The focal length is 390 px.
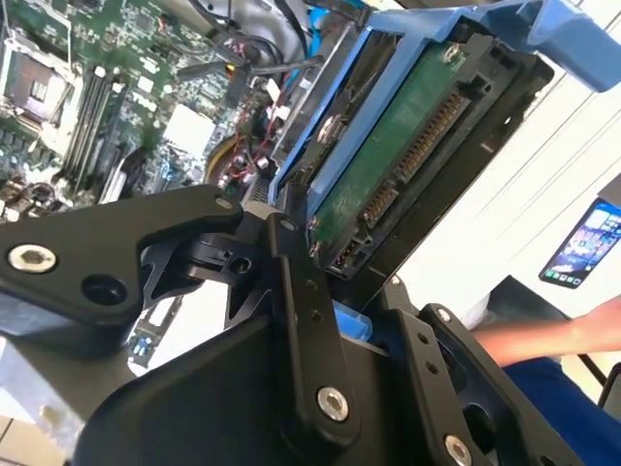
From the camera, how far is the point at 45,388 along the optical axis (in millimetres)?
59

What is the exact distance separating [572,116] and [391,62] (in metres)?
0.419

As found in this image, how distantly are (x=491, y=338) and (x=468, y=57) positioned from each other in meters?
0.858

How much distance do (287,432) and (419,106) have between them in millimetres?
84

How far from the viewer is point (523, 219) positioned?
50.6 centimetres

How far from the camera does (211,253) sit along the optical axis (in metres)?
0.104

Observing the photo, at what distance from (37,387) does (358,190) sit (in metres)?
0.087

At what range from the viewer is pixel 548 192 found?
482 millimetres

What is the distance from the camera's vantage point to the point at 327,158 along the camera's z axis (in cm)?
14.3

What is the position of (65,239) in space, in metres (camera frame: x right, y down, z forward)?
(-0.046, 0.002, 0.072)

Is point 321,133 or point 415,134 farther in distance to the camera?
point 321,133

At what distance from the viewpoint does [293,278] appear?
9.2 centimetres

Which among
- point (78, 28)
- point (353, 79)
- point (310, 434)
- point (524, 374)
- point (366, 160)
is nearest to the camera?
point (310, 434)

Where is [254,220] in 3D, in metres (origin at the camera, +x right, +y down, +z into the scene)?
(-0.017, -0.003, 0.118)

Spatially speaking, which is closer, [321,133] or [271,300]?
[271,300]

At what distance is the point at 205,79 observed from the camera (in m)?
0.410

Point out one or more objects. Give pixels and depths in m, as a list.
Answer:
- phone (586, 243): 0.626 m

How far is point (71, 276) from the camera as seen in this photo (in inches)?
2.59
